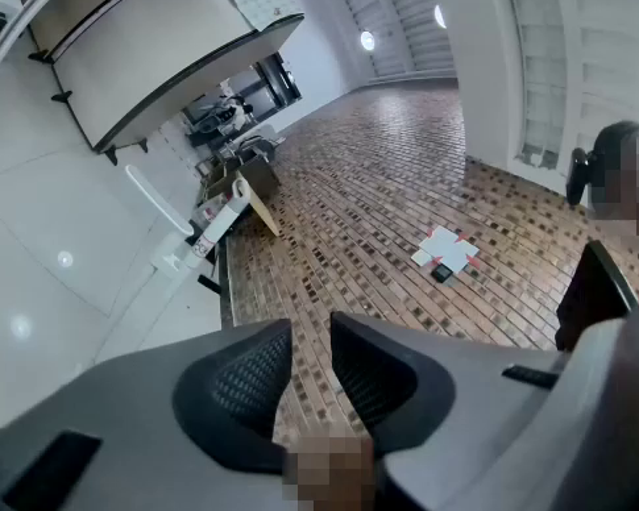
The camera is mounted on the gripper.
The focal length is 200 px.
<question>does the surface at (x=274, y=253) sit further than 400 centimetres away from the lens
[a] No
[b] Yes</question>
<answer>[a]</answer>
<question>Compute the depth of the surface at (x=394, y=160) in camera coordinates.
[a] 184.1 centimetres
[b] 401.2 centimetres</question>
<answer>[a]</answer>
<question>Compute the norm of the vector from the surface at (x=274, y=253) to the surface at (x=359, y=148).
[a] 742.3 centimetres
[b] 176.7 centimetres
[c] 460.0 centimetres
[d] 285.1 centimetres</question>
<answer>[b]</answer>
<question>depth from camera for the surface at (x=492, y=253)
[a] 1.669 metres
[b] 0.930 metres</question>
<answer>[b]</answer>
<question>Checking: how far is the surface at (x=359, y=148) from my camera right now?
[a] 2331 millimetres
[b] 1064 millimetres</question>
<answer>[a]</answer>
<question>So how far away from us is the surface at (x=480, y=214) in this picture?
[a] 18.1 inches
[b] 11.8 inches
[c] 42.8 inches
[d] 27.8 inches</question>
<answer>[c]</answer>
